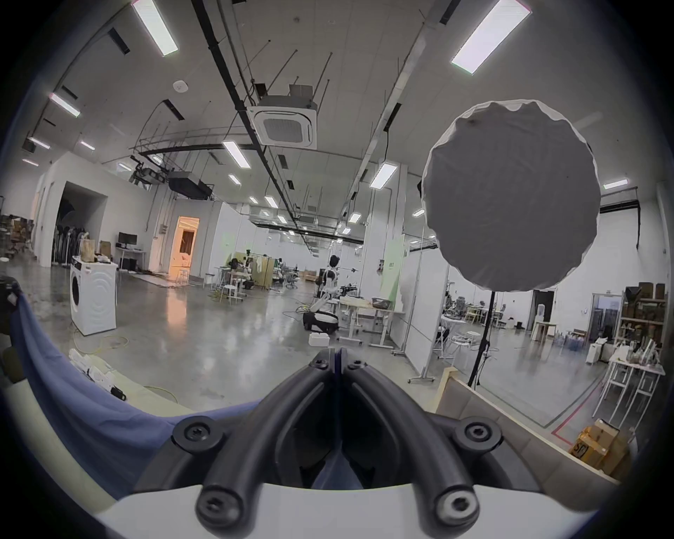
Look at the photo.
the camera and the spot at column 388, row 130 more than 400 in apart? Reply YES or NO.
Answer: NO.
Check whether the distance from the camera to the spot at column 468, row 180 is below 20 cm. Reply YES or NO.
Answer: NO.
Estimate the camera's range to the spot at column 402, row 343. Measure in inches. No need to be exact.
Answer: 128
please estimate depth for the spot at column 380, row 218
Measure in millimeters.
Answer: 6081
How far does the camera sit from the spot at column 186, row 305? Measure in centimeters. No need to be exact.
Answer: 359
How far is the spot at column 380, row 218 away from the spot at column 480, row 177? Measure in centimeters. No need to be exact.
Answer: 576
